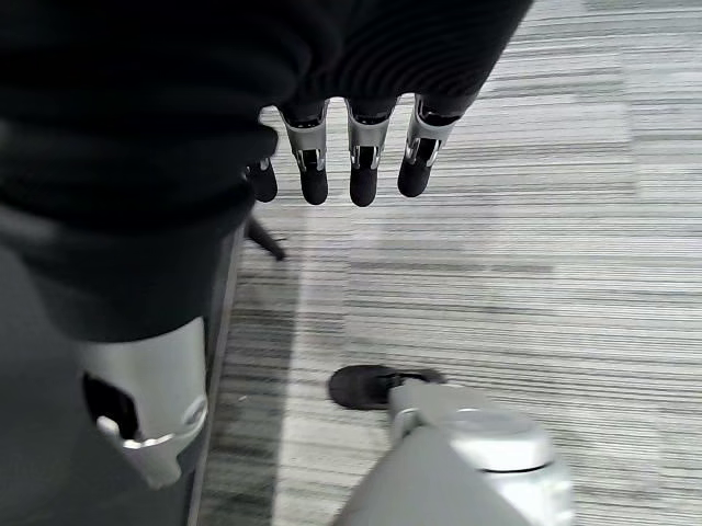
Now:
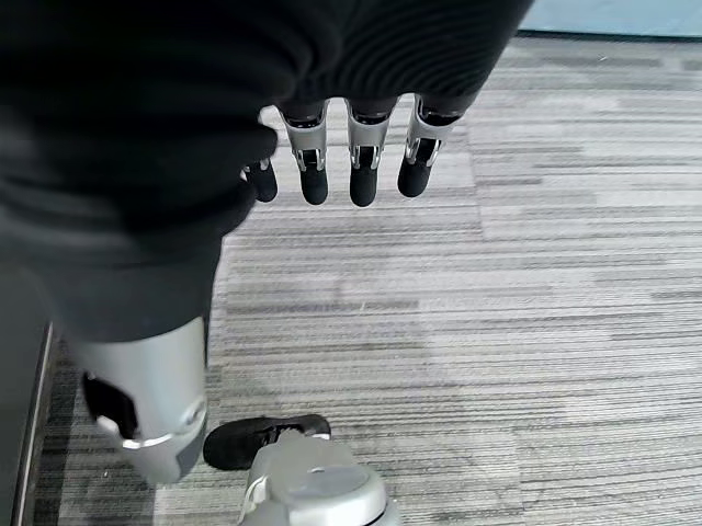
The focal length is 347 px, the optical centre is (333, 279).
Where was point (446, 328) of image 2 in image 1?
[586, 296]
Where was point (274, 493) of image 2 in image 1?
[429, 423]
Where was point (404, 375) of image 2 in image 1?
[532, 342]
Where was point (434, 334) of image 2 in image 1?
[571, 303]
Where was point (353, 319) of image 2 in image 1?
[477, 281]
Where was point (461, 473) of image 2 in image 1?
[591, 449]
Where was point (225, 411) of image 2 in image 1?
[347, 355]
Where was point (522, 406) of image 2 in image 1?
[672, 387]
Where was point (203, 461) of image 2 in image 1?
[325, 399]
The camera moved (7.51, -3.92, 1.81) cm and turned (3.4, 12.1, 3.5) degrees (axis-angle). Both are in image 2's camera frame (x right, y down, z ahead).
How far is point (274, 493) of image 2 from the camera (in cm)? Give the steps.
Same point in image 1: (429, 423)
Lens distortion: small
Without the rotation = (429, 423) rotated by (-3.4, -12.1, -3.5) degrees = (364, 438)
Parallax in x = 364 - 274 = 90 px
Pixels from centre = 364 - 333 = 31 px
Depth = (focal length × move right - pixels from centre × move ahead) / parallax = (347 × 7.51 - 31 × 1.81) / 90 = (2605.97 - 56.11) / 90 = 2549.86 / 90 = 28.3 cm
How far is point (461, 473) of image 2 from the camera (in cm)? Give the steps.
Same point in image 1: (591, 449)
Lens distortion: small
Without the rotation = (591, 449) rotated by (-3.4, -12.1, -3.5) degrees = (506, 440)
Parallax in x = 506 - 461 = 45 px
Pixels from centre = 506 - 333 = 173 px
Depth = (focal length × move right - pixels from centre × move ahead) / parallax = (347 × 7.51 - 173 × 1.81) / 45 = (2605.97 - 313.13) / 45 = 2292.84 / 45 = 51.0 cm
